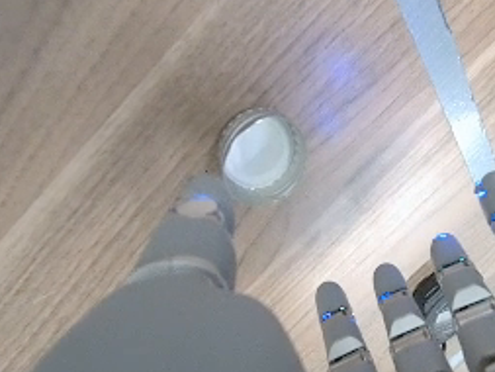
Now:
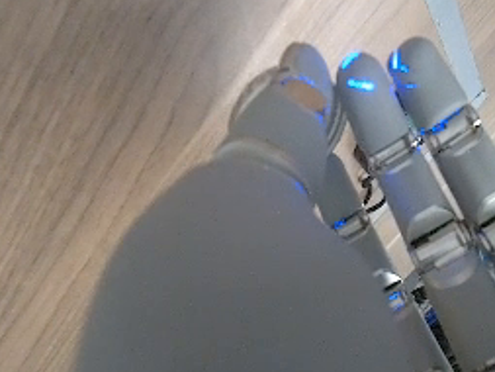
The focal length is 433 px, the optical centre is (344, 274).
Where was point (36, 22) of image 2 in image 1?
[152, 168]
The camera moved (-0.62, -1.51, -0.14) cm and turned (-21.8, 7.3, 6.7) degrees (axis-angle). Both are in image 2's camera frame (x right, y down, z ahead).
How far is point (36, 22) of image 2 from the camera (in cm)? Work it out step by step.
In image 1: (152, 168)
Lens distortion: small, but non-square pixels can throw off triangulation
Depth by eye: about 14.6 cm
